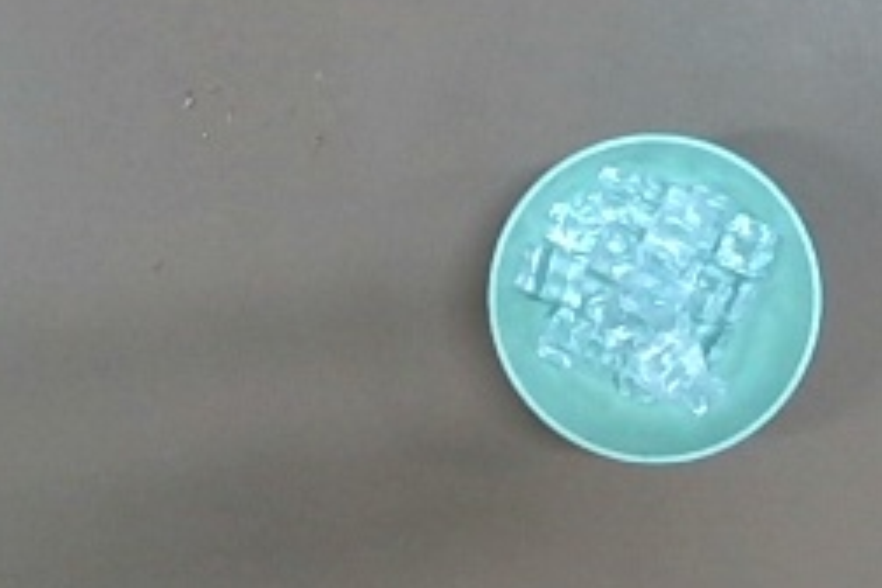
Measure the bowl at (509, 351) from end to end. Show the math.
True size ≈ 14.0 cm
Opposite edges: (488, 299), (824, 299)
Size in pixels = 824 - 488 = 336 px
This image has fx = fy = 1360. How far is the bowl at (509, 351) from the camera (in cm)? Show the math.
Depth = focal length * true size / size in pixels = 1360 * 14.0 / 336 = 56.7 cm
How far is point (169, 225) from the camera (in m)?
0.62
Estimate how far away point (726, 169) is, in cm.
56.0
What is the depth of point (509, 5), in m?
0.60
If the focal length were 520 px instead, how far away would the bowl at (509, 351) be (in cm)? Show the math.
Depth = focal length * true size / size in pixels = 520 * 14.0 / 336 = 21.7 cm
